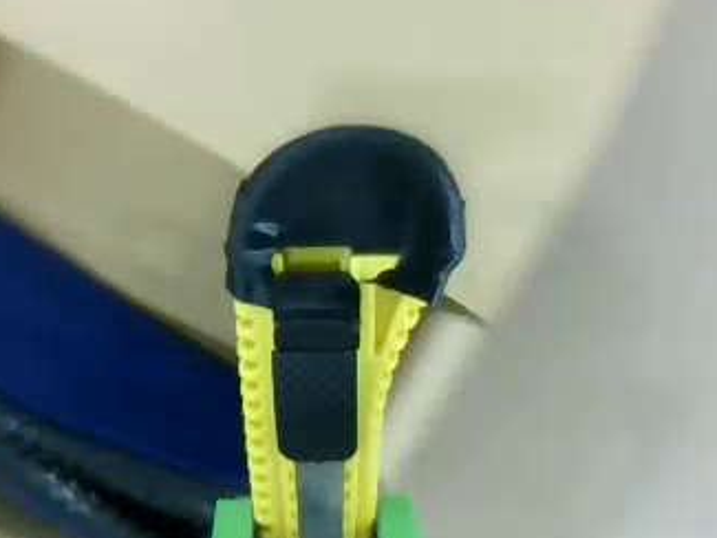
- 3D distance between the spot at pixel (x=548, y=294) and the spot at pixel (x=314, y=276): 270 millimetres
- the spot at pixel (x=548, y=294) depth estimate: 370 millimetres
- depth to the spot at pixel (x=314, y=276): 118 millimetres
- farther target (the spot at pixel (x=270, y=195), the spot at pixel (x=561, y=431)): the spot at pixel (x=561, y=431)
- the spot at pixel (x=495, y=109) z distance from camera: 267 millimetres
